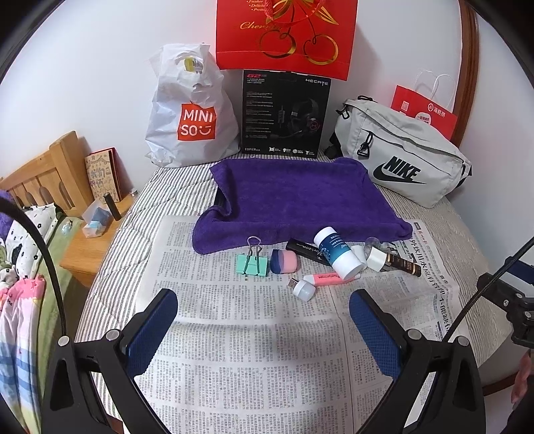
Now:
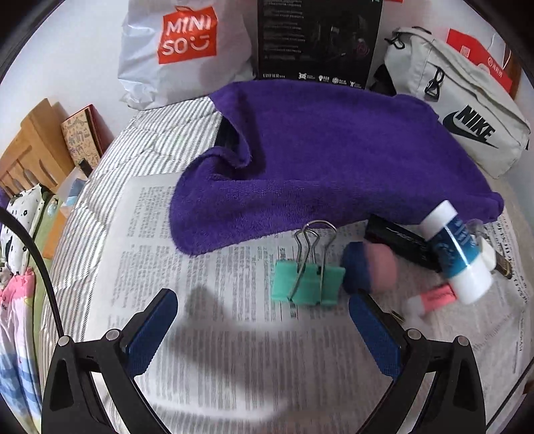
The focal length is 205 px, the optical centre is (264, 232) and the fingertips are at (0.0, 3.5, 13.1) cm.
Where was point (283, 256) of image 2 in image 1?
[243, 255]
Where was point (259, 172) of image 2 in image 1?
[236, 217]
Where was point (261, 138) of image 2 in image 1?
[238, 199]
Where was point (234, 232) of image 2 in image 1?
[222, 245]
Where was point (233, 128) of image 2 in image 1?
[223, 194]
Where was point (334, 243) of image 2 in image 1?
[268, 251]
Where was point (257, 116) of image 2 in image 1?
[237, 184]
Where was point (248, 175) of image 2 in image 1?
[230, 219]
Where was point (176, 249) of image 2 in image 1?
[194, 251]
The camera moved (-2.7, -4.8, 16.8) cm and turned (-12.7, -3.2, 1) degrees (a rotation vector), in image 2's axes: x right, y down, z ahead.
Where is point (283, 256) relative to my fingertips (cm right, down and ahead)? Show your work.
In image 1: (243, 255)
Lens distortion: small
With the camera's turn undone = (243, 255) rotated by (12.7, 3.2, -1) degrees = (255, 210)
Shift in y = 210 − 256 = -46 px
Pixels from centre = 210 − 232 = -22 px
Depth = (focal length × move down − pixels from centre × move ahead) ÷ shift = (205 × (-4.8) − (-22) × 16.8) ÷ (-46) = (-984 − (-369.6)) ÷ (-46) = -614.4 ÷ (-46) = 13.4 cm
Right of the camera = (x − centre x) × depth ÷ focal length = (283 − 264) × 13.4 ÷ 205 = 1.2 cm
Down from the camera = (y − centre y) × depth ÷ focal length = (256 − 232) × 13.4 ÷ 205 = 1.6 cm
From the fingertips = (right, down, depth) − fingertips = (1.2, 1.6, 13.4) − (0.0, 3.5, 13.1) = (1.2, -1.9, 0.3) cm
Between the fingers? maybe
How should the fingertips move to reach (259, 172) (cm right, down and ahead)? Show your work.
In image 1: (236, 217)
Lens distortion: too large to triangulate
Estimated depth ≈ 17.2 cm
Right of the camera ≈ -0.4 cm
Down from the camera ≈ -5.2 cm
From the fingertips = (right, down, depth) − fingertips = (-0.4, -5.2, 17.2) − (0.0, 3.5, 13.1) = (-0.4, -8.7, 4.1) cm
Between the fingers? no
